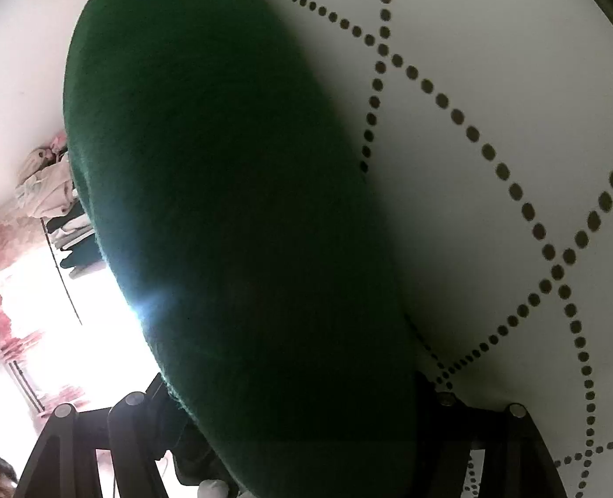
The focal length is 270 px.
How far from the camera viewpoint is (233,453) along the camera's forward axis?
0.050 m

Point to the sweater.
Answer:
(226, 193)

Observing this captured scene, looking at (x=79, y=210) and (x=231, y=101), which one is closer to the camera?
(x=231, y=101)

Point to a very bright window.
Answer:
(72,316)

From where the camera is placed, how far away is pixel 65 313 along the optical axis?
152.2 centimetres

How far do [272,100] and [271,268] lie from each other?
1.55 inches

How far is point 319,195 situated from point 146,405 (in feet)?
0.233

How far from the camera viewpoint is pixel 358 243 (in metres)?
0.061

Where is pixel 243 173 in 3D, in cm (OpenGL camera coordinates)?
(-1.4, 1.7, -5.6)

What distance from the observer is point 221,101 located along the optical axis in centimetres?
5.4

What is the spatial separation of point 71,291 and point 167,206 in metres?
2.351

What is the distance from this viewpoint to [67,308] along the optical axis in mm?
1526

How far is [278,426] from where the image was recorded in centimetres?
5.2

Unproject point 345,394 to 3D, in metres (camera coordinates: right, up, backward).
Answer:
(0.010, -0.034, -0.057)

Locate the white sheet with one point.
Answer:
[512,127]

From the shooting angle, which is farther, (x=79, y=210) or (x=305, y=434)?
(x=79, y=210)

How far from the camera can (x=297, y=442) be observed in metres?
0.052

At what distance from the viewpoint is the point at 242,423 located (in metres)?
0.052

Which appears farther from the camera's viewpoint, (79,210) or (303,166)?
(79,210)
